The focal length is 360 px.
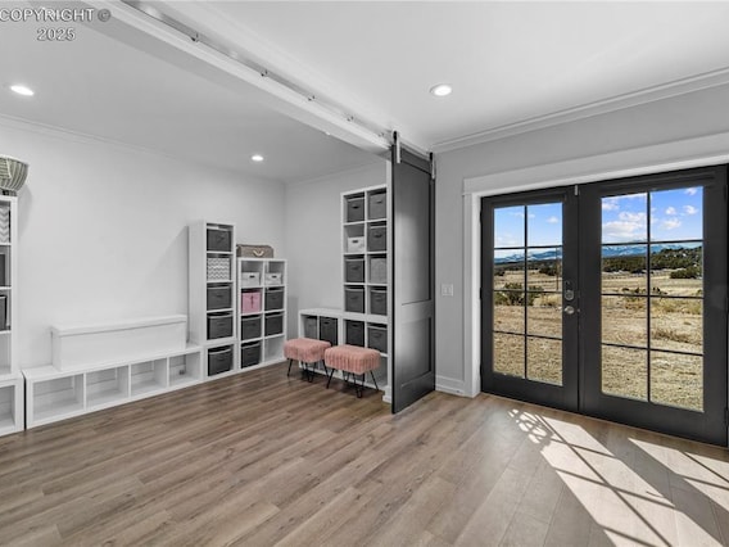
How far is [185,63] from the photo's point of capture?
195 cm

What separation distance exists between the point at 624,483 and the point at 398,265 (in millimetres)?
2215

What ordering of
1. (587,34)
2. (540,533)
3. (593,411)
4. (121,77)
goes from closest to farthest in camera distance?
1. (540,533)
2. (587,34)
3. (121,77)
4. (593,411)

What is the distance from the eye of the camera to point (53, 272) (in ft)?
11.6

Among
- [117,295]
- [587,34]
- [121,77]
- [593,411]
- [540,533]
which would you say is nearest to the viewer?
[540,533]

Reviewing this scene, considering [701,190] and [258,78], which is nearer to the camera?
[258,78]

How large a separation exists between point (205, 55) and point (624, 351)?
146 inches

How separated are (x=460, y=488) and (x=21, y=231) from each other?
14.0 feet

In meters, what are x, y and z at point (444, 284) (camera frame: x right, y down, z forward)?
(0.86, 0.12, 3.89)

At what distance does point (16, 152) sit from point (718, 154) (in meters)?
5.73

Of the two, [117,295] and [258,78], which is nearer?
[258,78]

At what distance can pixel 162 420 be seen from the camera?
3180 millimetres

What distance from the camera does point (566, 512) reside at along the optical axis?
198cm

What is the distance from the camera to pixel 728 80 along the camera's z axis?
2540 millimetres

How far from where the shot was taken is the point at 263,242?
216 inches

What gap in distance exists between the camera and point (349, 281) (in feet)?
14.3

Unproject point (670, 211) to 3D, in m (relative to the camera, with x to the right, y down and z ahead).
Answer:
(2.38, -0.48, 2.84)

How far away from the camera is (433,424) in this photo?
3.10 meters

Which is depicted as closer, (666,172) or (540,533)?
(540,533)

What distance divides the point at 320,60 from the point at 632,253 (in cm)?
284

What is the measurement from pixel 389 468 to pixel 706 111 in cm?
337

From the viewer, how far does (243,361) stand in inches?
186

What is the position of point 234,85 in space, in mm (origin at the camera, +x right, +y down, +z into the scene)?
(-787, -1134, 2175)
